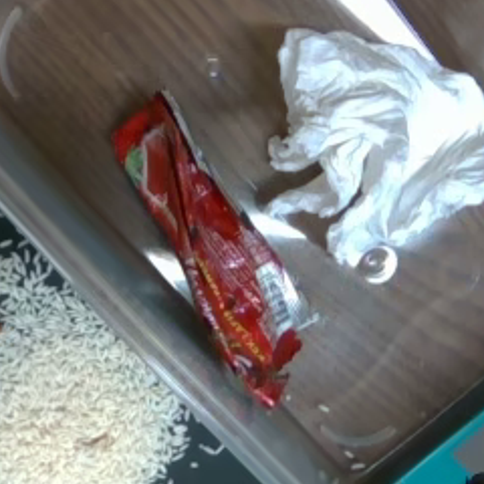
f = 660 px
Straight-line distance, the crinkled red snack wrapper at (249, 303) to the white tissue at (406, 136)?
Options: 9.5 centimetres | 19.9 centimetres | 4.5 centimetres | 2.1 centimetres
9.5 centimetres
Before I go further, how long is the crinkled red snack wrapper?
Options: 13.1 centimetres | 28.2 centimetres
13.1 centimetres
Please compare the white tissue and the crinkled red snack wrapper and say which is nearer to the camera.
Options: the crinkled red snack wrapper | the white tissue
the white tissue
